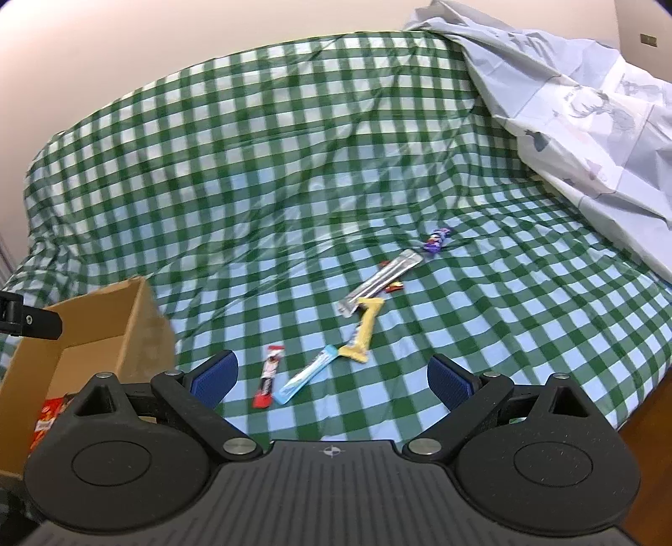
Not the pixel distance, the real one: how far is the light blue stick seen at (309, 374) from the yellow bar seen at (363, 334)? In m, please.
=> 0.090 meters.
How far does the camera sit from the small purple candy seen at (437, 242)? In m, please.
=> 0.556 meters.
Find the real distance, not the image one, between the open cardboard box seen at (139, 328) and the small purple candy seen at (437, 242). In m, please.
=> 0.511 meters.
